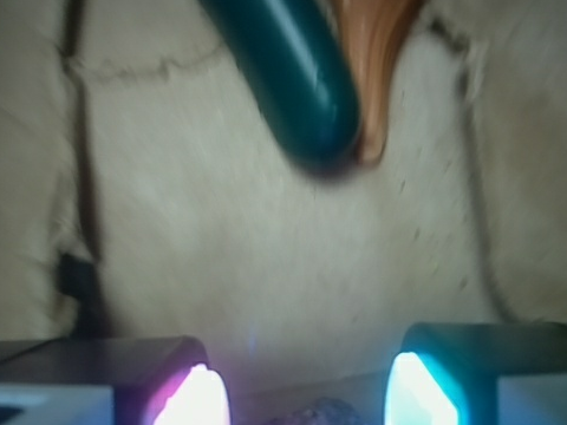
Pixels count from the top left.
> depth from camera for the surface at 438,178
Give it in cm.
9.8
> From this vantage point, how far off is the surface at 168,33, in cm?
10.7
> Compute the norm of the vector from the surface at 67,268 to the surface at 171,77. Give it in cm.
5.8
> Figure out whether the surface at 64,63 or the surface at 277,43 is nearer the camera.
surface at 277,43
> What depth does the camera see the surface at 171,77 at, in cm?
10.6
